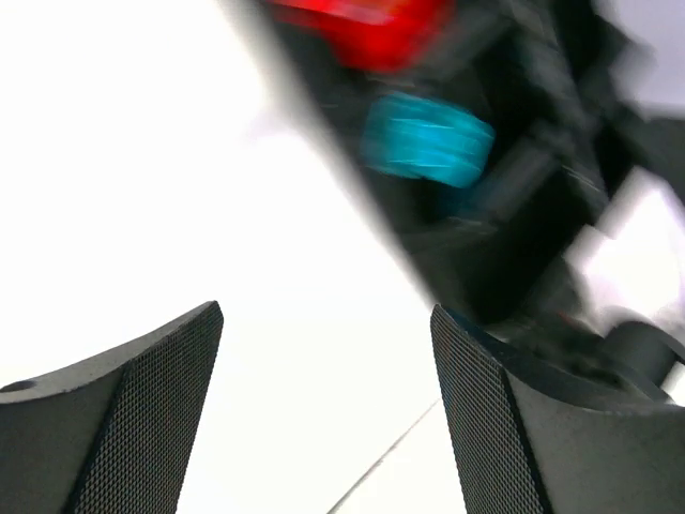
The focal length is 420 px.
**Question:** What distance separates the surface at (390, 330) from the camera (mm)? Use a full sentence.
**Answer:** From the look of it, the surface at (390, 330) is 394mm from the camera.

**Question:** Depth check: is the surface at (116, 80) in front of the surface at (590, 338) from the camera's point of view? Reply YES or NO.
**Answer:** YES

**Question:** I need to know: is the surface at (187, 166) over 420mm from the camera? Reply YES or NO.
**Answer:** NO

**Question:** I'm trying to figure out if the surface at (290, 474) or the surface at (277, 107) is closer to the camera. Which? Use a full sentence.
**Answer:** Comparing how far the surface at (290, 474) and the surface at (277, 107) are from the camera, the nearer is the surface at (277, 107).

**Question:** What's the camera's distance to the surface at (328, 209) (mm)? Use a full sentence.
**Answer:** The surface at (328, 209) sits 343mm from the camera.

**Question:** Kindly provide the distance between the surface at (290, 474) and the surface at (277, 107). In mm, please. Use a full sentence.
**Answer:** The distance from the surface at (290, 474) to the surface at (277, 107) is 310mm.

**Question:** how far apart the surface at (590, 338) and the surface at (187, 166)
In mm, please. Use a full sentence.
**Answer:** The distance from the surface at (590, 338) to the surface at (187, 166) is 432mm.

